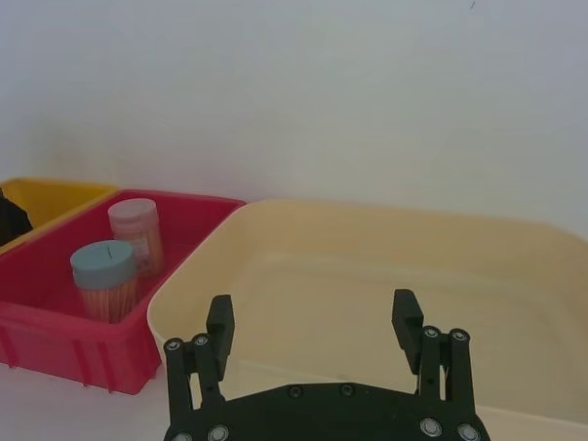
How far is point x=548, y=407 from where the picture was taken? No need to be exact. Approx. 11 inches.
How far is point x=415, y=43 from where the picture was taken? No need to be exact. Approx. 14 inches.
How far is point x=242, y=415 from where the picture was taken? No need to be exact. Approx. 4 inches.
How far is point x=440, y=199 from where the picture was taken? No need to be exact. Approx. 16 inches.
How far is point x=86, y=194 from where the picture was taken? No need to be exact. Approx. 20 inches.
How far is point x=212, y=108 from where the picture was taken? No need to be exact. Approx. 18 inches.
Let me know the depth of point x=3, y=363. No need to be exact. Approx. 13 inches.
